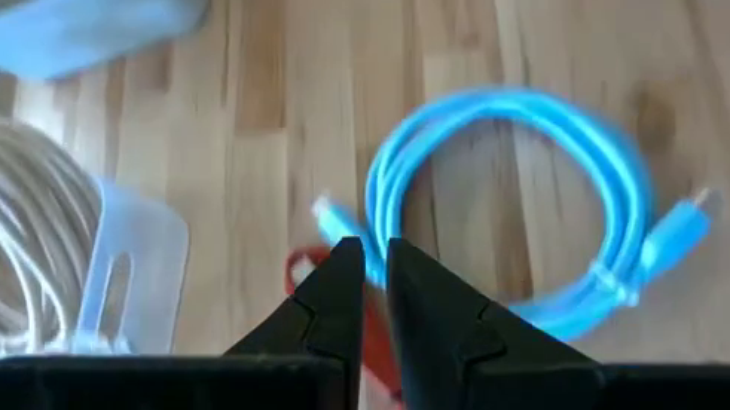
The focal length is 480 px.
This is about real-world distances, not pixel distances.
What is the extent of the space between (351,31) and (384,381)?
0.206 m

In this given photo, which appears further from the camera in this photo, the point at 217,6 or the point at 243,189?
the point at 217,6

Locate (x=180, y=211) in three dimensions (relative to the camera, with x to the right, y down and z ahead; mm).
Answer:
(-123, 4, 312)

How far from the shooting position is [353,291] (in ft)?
0.258

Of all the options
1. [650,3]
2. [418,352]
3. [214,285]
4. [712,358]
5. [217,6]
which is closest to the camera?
[418,352]

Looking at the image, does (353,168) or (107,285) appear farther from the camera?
(353,168)

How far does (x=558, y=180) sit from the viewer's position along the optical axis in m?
0.250

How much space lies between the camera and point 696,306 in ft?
0.736

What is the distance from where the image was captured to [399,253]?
0.318 feet

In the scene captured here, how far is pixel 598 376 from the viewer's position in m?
0.037

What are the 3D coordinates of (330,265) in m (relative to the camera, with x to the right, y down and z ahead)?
(-0.007, 0.011, 0.089)

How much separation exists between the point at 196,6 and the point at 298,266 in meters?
0.204

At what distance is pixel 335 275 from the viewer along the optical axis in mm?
84

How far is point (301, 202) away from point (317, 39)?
10.8cm

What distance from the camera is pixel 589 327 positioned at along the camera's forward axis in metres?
0.226

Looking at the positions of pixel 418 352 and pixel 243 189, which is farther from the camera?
pixel 243 189

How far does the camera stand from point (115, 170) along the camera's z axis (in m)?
0.334

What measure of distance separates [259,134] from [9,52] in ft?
0.659

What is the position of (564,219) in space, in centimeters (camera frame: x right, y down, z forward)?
(9.8, 0.7, 24.6)

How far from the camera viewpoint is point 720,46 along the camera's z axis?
24.0 cm

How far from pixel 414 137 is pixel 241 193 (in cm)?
11.7

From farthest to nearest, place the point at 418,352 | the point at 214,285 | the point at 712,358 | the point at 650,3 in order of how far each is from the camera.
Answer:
the point at 214,285 > the point at 650,3 > the point at 712,358 > the point at 418,352

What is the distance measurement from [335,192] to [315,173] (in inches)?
0.71
